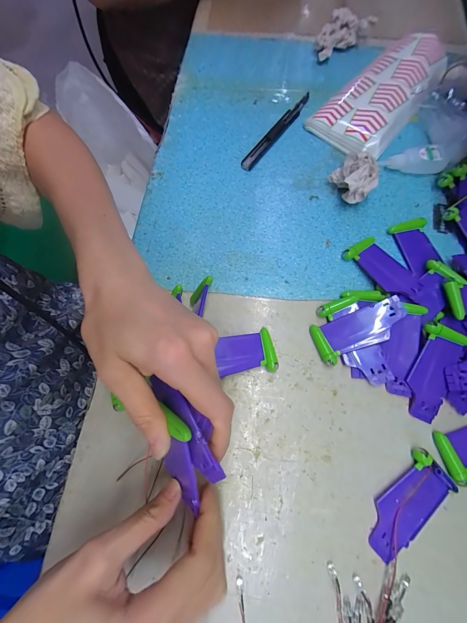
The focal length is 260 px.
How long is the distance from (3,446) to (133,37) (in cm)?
67.4

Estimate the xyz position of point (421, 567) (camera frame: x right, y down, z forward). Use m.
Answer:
(0.153, 0.209, 0.216)

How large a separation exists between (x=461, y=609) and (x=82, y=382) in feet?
1.387

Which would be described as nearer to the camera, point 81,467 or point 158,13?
point 81,467

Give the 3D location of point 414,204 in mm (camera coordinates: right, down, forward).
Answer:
(223, -132, 326)

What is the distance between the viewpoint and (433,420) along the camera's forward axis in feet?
0.817

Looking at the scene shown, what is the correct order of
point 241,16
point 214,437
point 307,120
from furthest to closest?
point 241,16 > point 307,120 > point 214,437

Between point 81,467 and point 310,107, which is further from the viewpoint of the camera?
point 310,107

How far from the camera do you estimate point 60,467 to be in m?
0.340

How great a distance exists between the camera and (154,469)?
0.791 feet

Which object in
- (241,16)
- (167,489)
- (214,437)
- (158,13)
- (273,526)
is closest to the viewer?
(214,437)

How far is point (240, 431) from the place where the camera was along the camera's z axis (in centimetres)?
24.9

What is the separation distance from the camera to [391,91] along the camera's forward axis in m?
0.343

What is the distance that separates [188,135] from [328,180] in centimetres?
19.7

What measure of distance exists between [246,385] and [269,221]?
19.2 centimetres

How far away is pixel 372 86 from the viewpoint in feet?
1.137

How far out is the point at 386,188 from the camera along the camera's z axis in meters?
0.332

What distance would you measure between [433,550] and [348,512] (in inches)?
2.80

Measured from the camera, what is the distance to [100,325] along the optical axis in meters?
0.156

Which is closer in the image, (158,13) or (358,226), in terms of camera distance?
(358,226)

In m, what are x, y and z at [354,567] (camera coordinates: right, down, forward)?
(0.099, 0.210, 0.217)

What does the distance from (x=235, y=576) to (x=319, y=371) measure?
184 mm

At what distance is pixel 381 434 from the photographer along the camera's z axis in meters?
0.248
